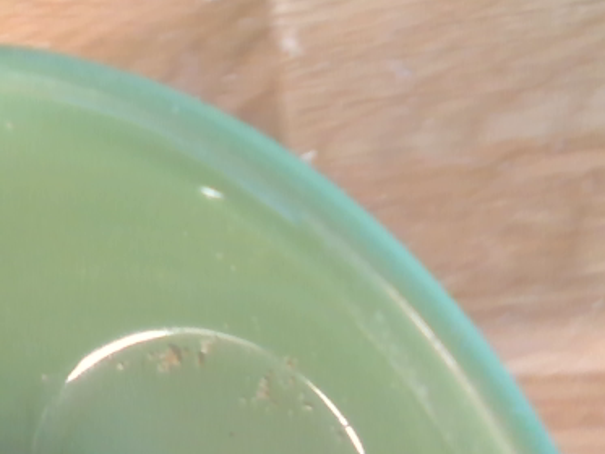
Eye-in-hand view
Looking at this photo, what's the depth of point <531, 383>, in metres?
~0.209 m
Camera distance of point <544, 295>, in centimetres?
~20.9 cm
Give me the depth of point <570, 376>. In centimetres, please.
~20.7 cm
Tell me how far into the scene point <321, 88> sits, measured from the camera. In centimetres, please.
~22.1 cm
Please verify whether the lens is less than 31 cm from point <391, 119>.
yes
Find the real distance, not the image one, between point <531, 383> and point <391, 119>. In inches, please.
~2.5 in
